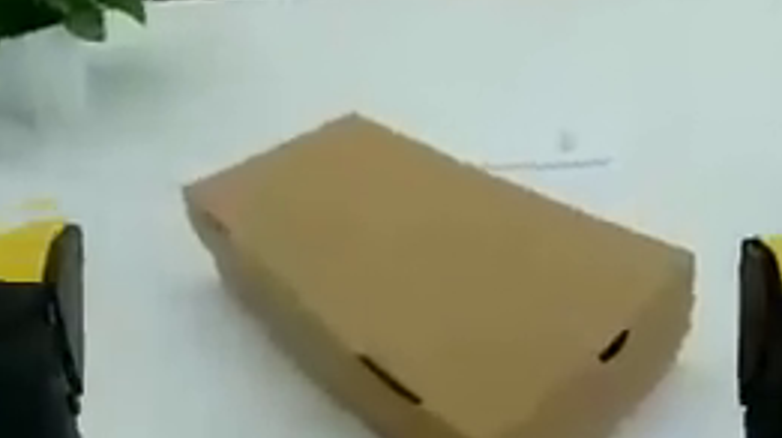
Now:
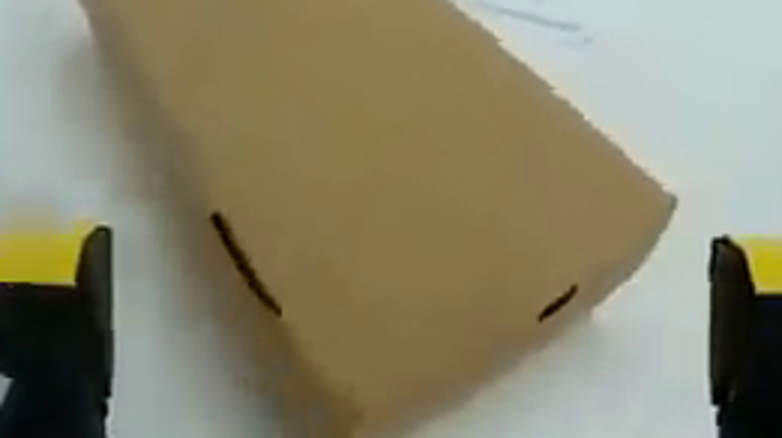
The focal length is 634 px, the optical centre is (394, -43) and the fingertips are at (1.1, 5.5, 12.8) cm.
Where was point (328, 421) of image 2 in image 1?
out of view
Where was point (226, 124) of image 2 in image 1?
[349, 300]
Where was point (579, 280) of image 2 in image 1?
[629, 325]
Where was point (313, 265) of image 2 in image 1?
[433, 366]
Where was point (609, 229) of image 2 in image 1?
[641, 284]
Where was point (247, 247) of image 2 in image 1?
[388, 368]
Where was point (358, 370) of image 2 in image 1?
[479, 419]
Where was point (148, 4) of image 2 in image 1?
[267, 237]
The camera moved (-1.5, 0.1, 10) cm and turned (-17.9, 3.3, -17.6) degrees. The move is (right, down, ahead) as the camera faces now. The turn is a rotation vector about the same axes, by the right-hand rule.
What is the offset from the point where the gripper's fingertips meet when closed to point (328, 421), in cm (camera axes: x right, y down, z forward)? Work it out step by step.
Same point in image 1: out of view, so can't triangulate
Depth ≈ 14.7 cm
Right of the camera ≈ -1.9 cm
Down from the camera ≈ 13.5 cm
From the fingertips = (right, down, depth) - fingertips = (-1.9, 13.5, 14.7) - (1.1, 5.5, 12.8) = (-3.0, 8.0, 1.9) cm
Between the fingers? no
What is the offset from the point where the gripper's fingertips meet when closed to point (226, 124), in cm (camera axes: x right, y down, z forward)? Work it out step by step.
Same point in image 1: (349, 300)
Lens distortion: too large to triangulate
Depth ≈ 21.4 cm
Right of the camera ≈ -6.0 cm
Down from the camera ≈ 5.9 cm
From the fingertips = (right, down, depth) - fingertips = (-6.0, 5.9, 21.4) - (1.1, 5.5, 12.8) = (-7.1, 0.4, 8.6) cm
Between the fingers? no
